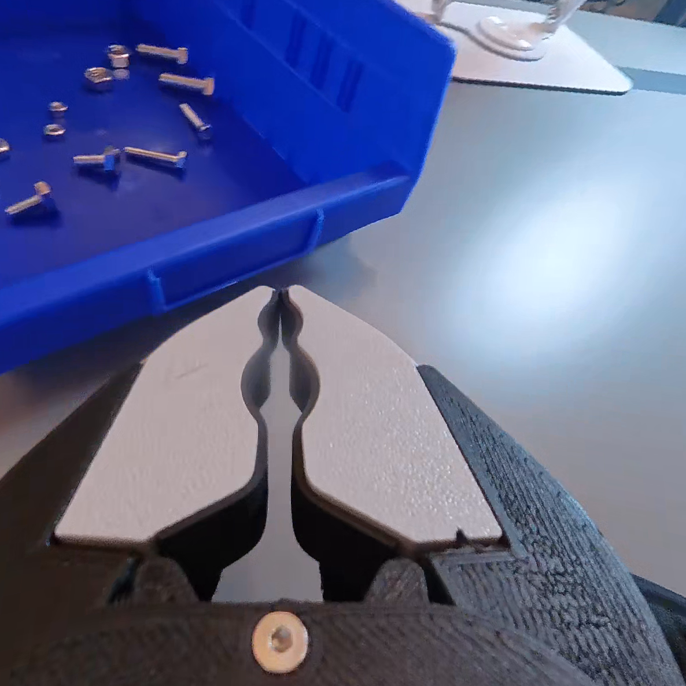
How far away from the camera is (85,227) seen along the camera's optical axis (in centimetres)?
21.3

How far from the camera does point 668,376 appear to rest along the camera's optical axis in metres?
0.27

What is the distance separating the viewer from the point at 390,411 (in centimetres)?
8.8

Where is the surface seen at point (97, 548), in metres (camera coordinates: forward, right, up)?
(0.060, -0.034, -0.028)

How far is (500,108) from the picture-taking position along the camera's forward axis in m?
0.40

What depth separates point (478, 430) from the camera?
0.281 feet

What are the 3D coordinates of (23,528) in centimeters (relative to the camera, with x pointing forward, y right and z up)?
(6.0, -4.5, -2.6)

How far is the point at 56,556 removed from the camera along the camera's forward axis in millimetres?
58

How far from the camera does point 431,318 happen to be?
248mm

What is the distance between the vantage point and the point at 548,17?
0.51 meters

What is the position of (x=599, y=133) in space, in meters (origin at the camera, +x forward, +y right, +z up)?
(0.421, 0.212, 0.179)

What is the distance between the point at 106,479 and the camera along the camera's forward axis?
68 millimetres
